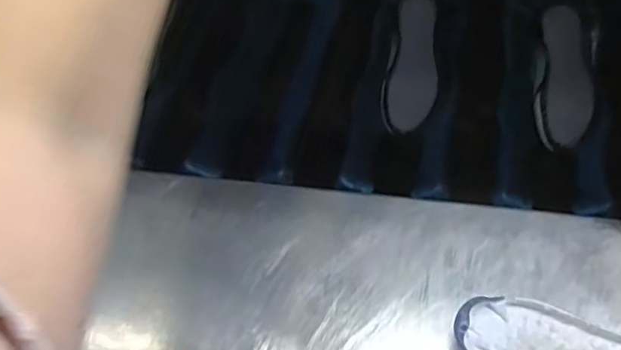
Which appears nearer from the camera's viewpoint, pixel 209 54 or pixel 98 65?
pixel 98 65

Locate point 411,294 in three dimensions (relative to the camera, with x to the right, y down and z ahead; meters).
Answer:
(0.100, 0.114, 0.573)

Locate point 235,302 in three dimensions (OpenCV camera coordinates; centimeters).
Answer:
(-6.5, 11.8, 59.9)

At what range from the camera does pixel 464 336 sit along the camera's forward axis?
51.3cm

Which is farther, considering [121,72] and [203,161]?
[203,161]

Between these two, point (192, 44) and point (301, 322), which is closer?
point (301, 322)

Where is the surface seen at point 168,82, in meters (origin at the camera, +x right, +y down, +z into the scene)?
(-0.181, -0.125, 0.809)

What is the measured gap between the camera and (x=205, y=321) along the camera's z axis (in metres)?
0.597

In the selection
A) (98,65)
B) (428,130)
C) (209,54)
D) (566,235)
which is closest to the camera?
(98,65)

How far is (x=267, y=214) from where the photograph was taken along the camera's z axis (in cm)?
64.9

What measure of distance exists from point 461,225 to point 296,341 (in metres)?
0.193

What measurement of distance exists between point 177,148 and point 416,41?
1.080 feet

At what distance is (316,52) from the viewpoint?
83.0 centimetres

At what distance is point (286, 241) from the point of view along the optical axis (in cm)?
62.7

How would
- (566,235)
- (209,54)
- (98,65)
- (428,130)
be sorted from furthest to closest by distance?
1. (209,54)
2. (428,130)
3. (566,235)
4. (98,65)

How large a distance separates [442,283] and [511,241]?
0.273ft

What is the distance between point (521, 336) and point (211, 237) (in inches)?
12.65

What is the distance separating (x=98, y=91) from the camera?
0.732 ft

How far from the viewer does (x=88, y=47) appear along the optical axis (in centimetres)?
21.9

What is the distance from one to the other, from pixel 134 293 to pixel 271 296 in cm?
13.2

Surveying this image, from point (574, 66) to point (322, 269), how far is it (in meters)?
0.393

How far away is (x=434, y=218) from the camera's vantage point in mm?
610

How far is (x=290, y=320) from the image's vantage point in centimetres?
58.1
